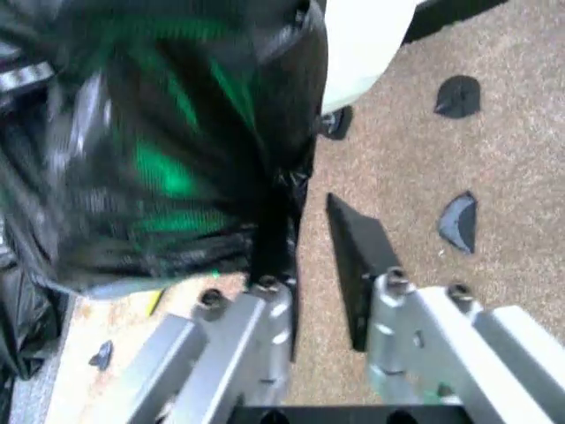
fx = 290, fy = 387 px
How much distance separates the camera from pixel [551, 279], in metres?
0.334 metres
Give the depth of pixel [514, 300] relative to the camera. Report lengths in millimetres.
343 millimetres
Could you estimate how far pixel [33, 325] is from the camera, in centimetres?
73.6 centimetres
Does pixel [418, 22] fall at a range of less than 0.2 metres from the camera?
No
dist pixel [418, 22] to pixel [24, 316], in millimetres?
1036 millimetres
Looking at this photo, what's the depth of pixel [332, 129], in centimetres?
55.8 centimetres
